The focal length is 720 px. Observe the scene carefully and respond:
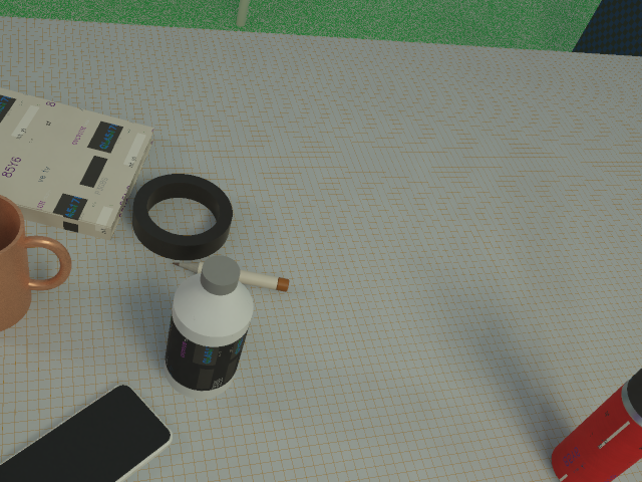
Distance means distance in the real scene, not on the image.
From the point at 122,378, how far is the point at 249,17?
5.757 ft

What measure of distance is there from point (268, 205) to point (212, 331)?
0.279m

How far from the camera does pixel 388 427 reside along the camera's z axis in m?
0.672

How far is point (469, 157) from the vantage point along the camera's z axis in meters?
0.975

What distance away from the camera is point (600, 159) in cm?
104.6

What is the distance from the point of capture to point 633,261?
2.996 ft

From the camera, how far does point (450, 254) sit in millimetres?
843

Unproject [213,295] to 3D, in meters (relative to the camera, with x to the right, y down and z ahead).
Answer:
(-0.085, 0.043, 0.563)

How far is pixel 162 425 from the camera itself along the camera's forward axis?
612 mm

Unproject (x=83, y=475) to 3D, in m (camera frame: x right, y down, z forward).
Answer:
(-0.188, 0.186, 0.569)

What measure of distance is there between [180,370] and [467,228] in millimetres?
419

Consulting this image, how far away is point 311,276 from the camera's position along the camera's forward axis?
2.526 ft

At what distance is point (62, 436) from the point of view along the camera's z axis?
585mm

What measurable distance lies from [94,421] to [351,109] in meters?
0.555

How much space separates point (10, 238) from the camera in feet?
2.111

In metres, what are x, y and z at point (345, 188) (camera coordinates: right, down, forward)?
(0.030, -0.064, 0.874)

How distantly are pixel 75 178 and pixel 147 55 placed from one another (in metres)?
0.268
